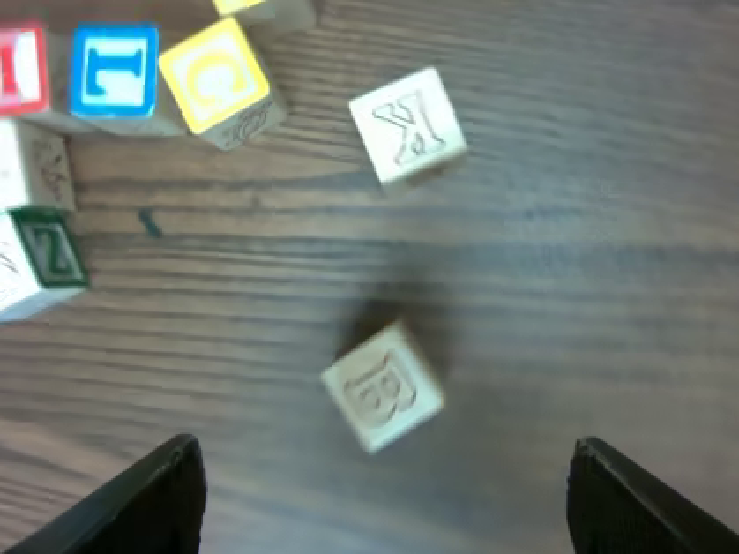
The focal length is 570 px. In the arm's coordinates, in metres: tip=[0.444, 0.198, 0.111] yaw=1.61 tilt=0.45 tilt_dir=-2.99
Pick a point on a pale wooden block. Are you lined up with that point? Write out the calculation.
Pale wooden block: at (381, 383)
Spot straight below the gripper: (398, 373)
Offset right in the image: about -0.006 m
Offset up in the image: about -0.004 m
Image right, in the arm's axes = (cos(yaw), sin(yaw)) = (cos(1.61), sin(1.61)) = (-0.039, 0.999)
Image up, in the arm's axes = (-sin(yaw), cos(yaw)) = (-0.999, -0.039)
Move = offset right * image right + offset up * image up = -0.006 * (-0.039, 0.999) + (-0.004) * (-0.999, -0.039) = (0.004, -0.006) m
Goal = tip + move = (0.444, 0.198) + (0.004, -0.006) = (0.448, 0.192) m
Length of the move = sqrt(0.004^2 + (-0.006)^2) = 0.007 m
Lined up (within 0.02 m)? 0.007 < 0.02, so yes
